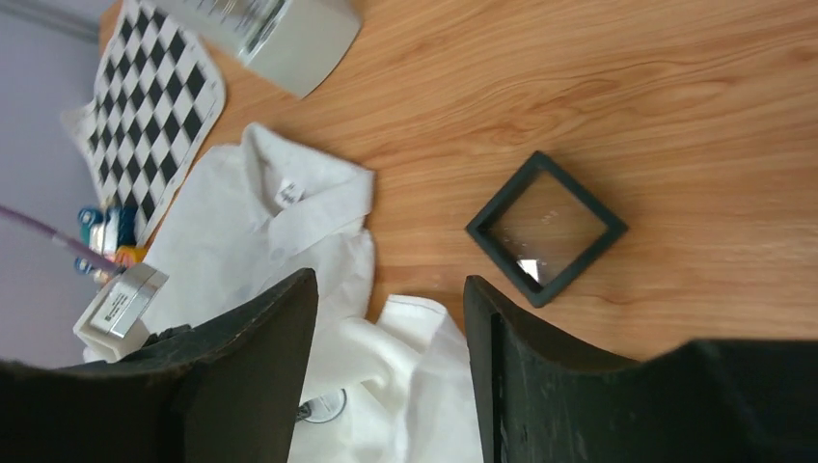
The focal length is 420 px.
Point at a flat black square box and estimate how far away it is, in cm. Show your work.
Location: (546, 229)
Endpoints: (501, 187), (584, 270)
Apparent size = √((584 − 501)² + (270 − 187)²) = 117 px
Actual size ≈ 7.0 cm
Distance = focal length × actual size ÷ apparent size = 420 × 7.0 ÷ 117 = 25.1 cm
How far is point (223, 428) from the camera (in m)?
0.073
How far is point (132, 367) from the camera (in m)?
0.068
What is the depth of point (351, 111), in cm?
36.1
